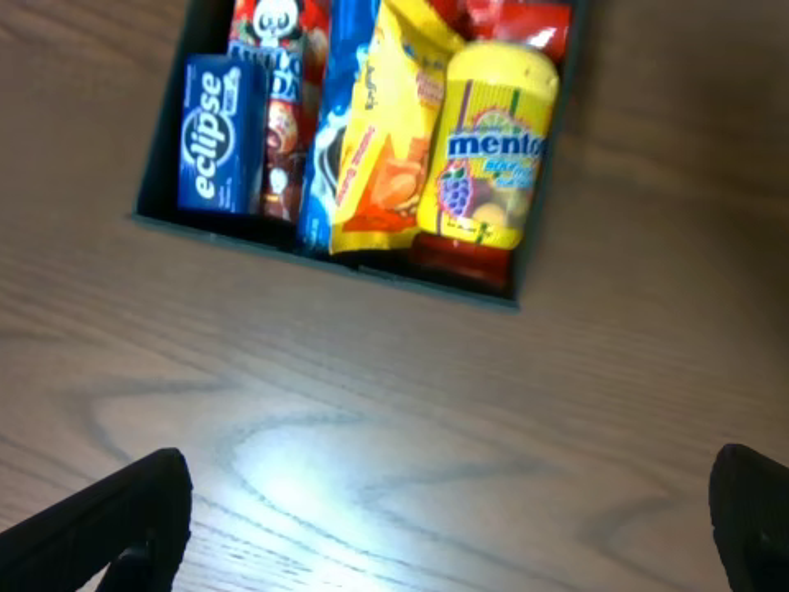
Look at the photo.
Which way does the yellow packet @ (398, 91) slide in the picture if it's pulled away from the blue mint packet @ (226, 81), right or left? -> right
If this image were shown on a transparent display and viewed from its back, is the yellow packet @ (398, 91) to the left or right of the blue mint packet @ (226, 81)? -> left
